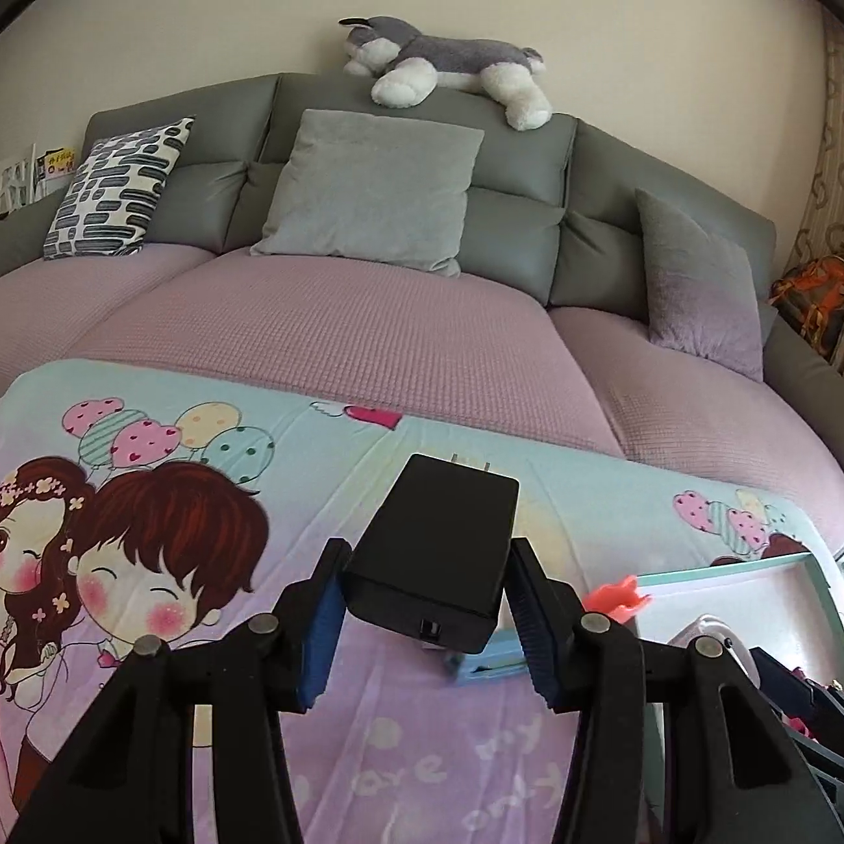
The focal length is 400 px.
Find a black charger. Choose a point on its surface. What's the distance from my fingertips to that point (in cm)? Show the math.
Where the fingertips would meet: pixel (423, 551), depth ~ 13.1 cm
Black charger: pixel (424, 572), depth ~ 9.8 cm
Forward = object depth - fingertip depth = 9.8 - 13.1 = -3.3 cm
Right of the fingertips ~ 0.0 cm
Down from the fingertips ~ -0.3 cm
Total distance = sqrt(forward**2 + right**2 + down**2) = sqrt((-3.3)**2 + 0.0**2 + (-0.3)**2) = 3.3 cm
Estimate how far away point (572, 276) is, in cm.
82.1
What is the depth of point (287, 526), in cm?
24.6
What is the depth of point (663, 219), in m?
0.681
